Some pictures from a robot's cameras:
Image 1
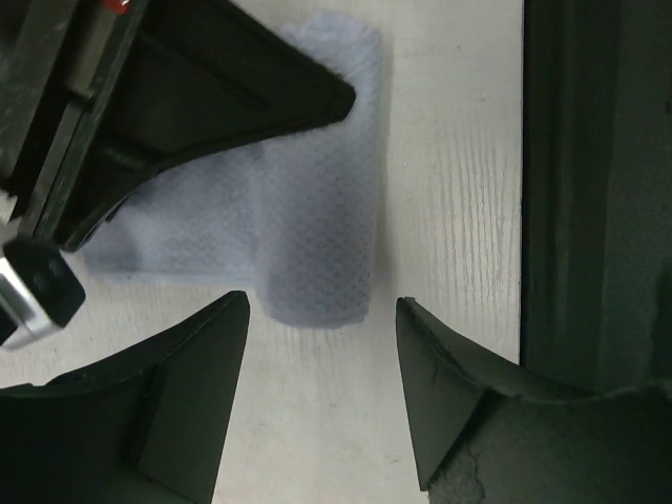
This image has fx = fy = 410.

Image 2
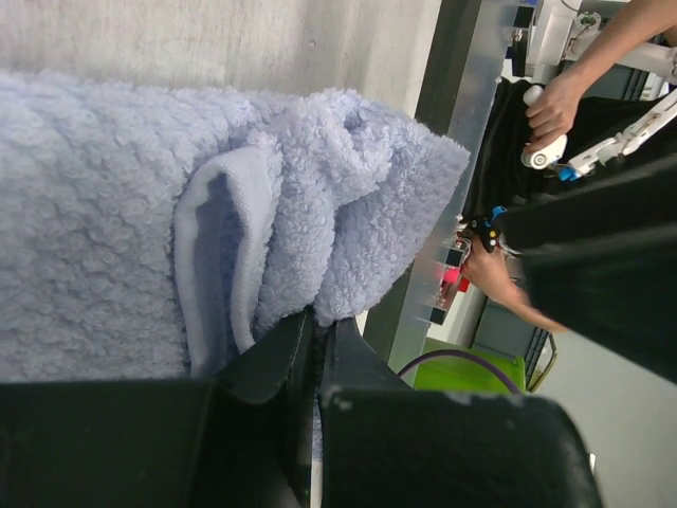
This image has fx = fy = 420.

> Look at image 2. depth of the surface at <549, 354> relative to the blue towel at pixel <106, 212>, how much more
2075 mm.
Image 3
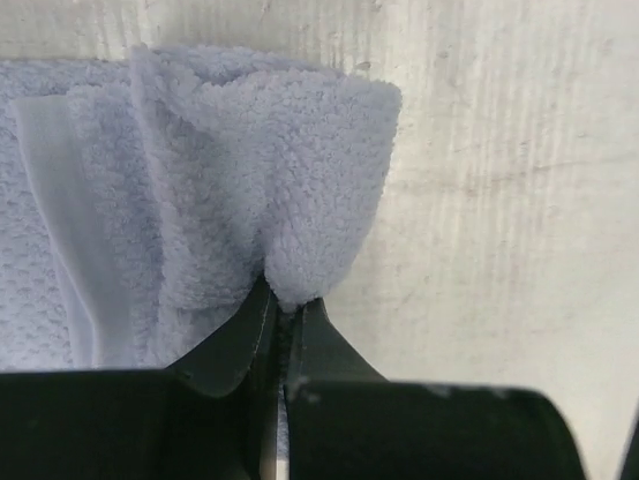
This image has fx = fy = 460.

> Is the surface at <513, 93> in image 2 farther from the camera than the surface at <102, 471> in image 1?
Yep.
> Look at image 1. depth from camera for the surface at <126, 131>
141 mm.
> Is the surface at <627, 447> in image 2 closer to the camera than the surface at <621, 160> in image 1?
Nope.
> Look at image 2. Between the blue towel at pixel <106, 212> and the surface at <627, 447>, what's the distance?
2630 mm.
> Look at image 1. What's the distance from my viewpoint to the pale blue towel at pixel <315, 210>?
194 mm.
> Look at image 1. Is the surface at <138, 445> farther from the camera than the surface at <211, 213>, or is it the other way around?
The surface at <211, 213>.
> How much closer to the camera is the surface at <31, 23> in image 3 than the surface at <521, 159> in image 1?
78 mm.
